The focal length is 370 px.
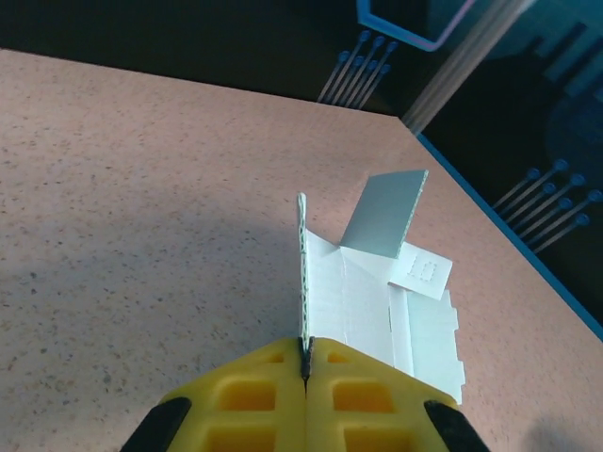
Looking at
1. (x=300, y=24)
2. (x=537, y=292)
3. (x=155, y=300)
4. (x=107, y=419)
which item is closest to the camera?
(x=107, y=419)

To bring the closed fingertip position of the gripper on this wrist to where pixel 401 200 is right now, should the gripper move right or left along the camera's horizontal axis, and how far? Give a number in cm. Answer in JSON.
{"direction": "right", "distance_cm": 4.0}

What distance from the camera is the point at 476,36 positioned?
2.259 feet

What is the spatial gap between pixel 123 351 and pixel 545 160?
0.71 meters

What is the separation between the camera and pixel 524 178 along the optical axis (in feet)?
2.21

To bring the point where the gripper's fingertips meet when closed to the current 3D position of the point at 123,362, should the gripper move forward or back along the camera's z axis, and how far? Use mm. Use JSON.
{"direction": "forward", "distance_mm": 133}

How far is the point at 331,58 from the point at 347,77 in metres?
0.06

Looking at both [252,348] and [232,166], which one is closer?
[252,348]

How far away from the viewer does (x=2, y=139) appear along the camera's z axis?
28.8cm

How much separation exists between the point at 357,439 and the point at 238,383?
0.02m

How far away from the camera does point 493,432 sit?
1.084 ft

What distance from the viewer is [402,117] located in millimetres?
809

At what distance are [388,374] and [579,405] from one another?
49.5 centimetres

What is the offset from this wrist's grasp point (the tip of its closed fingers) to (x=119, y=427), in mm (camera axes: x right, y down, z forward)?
(-103, 79, 110)

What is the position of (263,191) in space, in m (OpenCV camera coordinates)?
(-0.042, -0.037, 0.403)

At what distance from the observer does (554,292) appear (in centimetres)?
58.7

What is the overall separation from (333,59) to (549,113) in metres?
0.39

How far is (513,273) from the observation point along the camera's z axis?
0.56 metres

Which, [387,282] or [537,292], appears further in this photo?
[537,292]

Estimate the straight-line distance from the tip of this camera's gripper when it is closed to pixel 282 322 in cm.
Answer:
21.4

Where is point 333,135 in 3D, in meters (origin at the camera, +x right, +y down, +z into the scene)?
(0.050, -0.143, 0.580)

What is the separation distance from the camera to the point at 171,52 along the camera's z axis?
0.44 metres

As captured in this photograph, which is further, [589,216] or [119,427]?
[589,216]

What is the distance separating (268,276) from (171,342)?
0.340ft

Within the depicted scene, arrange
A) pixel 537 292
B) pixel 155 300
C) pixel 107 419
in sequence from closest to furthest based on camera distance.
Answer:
1. pixel 107 419
2. pixel 155 300
3. pixel 537 292

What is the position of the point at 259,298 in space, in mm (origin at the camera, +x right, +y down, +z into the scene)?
(-35, 61, 306)

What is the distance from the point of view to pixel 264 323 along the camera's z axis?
29.2 cm
